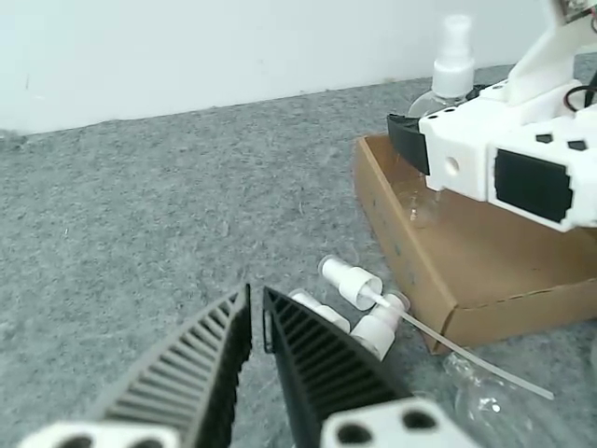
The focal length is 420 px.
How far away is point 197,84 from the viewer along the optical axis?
44.3cm

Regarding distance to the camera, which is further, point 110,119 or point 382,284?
point 110,119

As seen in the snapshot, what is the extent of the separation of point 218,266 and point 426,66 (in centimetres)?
32.2

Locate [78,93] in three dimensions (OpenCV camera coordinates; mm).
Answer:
(-227, -138, 438)

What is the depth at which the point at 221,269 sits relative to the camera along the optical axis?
0.968 ft

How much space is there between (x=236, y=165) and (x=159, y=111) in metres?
0.147

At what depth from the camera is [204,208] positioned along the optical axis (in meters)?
0.336

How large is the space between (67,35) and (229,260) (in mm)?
282

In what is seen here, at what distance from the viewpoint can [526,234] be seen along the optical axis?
0.307 meters

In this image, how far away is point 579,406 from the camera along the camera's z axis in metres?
0.223

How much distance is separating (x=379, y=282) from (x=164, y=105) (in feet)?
1.053

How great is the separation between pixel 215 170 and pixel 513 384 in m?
0.269

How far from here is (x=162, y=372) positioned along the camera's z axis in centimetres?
9.2

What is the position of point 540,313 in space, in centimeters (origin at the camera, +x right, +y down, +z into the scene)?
(13.3, 4.7, 23.2)

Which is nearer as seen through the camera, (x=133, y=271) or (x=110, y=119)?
(x=133, y=271)

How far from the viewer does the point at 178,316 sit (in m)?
0.274

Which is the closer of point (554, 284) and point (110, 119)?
point (554, 284)

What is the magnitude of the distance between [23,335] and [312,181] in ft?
0.769

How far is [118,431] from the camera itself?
0.072 metres

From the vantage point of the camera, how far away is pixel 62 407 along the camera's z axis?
245 mm

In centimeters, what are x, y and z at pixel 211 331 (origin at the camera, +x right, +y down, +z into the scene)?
(-2.2, 2.6, 10.6)
